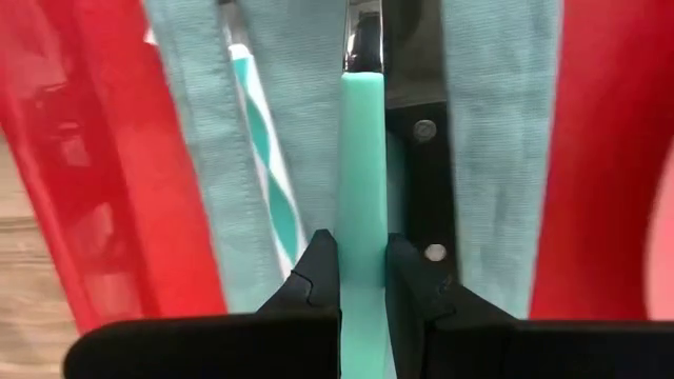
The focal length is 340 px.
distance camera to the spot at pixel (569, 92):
0.111 meters
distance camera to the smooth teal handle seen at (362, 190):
0.092 meters
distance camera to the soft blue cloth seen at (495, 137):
0.117 meters
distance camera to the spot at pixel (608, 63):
0.107 meters
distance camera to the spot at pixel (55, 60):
0.116 meters
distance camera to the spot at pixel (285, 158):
0.123 meters
